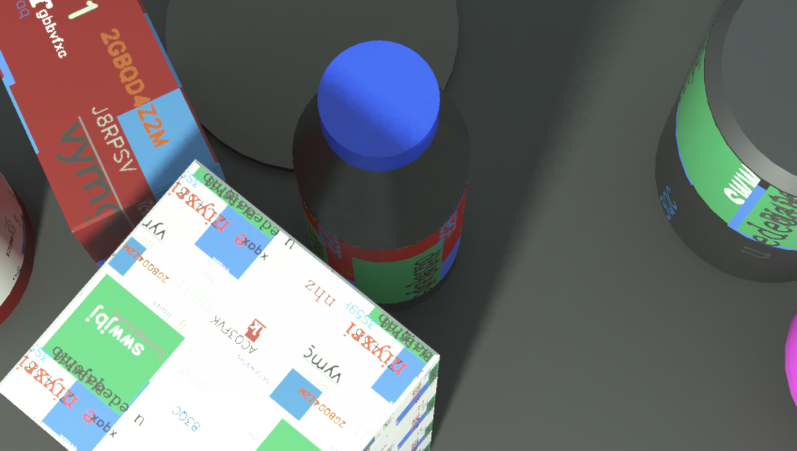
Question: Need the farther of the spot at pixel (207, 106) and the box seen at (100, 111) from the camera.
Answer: the spot at pixel (207, 106)

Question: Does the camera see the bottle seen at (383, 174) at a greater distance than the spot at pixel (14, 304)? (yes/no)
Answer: no

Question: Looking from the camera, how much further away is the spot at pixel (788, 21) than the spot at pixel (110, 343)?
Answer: 4.0 inches

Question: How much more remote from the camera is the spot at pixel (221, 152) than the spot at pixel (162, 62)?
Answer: 6.6 inches

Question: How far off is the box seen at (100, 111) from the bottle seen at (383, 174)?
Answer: 2.9 inches

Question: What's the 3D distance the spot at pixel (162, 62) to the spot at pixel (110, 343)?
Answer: 3.0 inches

